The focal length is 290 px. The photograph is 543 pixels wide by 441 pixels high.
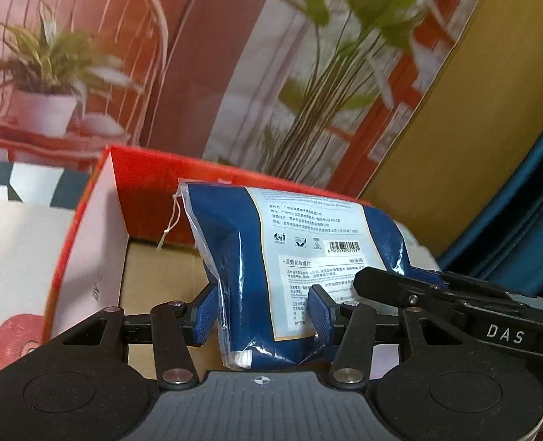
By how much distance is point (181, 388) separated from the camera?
0.184 feet

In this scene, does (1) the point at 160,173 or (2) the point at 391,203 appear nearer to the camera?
(1) the point at 160,173

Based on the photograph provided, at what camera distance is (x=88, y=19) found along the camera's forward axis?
0.291 metres

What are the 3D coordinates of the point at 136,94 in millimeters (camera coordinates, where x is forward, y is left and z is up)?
(413, 223, 210)

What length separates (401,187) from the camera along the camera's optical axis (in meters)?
0.653

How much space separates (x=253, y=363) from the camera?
0.132 metres

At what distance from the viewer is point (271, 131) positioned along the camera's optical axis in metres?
0.531

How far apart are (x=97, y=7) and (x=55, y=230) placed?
33.0cm

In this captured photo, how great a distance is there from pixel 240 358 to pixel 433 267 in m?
0.558

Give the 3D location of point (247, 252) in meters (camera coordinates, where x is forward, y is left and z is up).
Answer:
(0.146, 0.012, -0.016)

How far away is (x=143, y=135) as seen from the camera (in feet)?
1.558

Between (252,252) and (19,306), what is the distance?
0.245 m

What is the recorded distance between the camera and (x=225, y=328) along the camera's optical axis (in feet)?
0.440

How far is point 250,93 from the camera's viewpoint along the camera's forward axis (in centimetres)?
46.7

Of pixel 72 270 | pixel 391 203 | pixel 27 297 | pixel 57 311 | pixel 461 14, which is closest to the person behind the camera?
pixel 57 311

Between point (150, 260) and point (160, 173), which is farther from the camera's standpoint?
point (150, 260)

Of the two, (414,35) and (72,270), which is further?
(414,35)

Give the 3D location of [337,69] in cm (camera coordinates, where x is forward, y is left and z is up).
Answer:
(45.9, -11.9, 26.9)

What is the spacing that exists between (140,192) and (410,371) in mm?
268

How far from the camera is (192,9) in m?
0.336

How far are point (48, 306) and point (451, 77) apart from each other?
719mm

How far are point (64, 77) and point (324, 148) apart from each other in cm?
51.3

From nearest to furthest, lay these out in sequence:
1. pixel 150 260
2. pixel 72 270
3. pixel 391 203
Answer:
1. pixel 72 270
2. pixel 150 260
3. pixel 391 203
